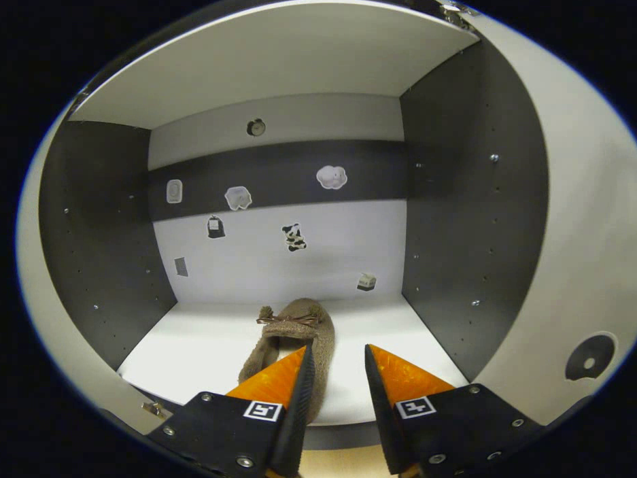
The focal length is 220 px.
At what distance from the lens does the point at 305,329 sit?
8.88 inches

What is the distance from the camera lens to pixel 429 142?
250 millimetres

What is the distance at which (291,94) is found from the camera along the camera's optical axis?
1.023 feet

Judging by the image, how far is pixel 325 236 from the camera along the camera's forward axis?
397 mm

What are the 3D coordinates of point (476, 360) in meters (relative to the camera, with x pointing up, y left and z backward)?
(-0.148, -0.168, -0.152)

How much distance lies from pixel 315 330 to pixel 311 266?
7.53 inches

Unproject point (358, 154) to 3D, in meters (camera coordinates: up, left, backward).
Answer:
(0.170, -0.068, -0.351)

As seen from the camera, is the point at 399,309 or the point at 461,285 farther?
the point at 399,309

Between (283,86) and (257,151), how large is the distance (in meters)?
0.144

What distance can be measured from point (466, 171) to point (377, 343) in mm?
286

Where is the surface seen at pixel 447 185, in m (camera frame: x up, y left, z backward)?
(0.077, -0.157, -0.226)

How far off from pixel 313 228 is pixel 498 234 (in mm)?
300

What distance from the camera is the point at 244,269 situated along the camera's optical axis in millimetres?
411

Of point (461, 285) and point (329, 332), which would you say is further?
point (329, 332)

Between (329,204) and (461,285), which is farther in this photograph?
(329,204)

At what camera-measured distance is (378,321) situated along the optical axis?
336 mm

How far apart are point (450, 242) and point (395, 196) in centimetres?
16.9

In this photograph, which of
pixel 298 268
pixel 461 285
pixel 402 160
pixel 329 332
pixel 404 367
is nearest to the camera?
pixel 404 367

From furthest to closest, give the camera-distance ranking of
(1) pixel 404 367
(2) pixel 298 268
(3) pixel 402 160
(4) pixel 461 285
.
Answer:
(2) pixel 298 268 → (3) pixel 402 160 → (4) pixel 461 285 → (1) pixel 404 367

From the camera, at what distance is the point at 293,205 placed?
0.377m

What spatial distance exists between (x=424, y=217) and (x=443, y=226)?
0.197 feet

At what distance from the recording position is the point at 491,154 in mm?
133

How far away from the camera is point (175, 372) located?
8.16 inches
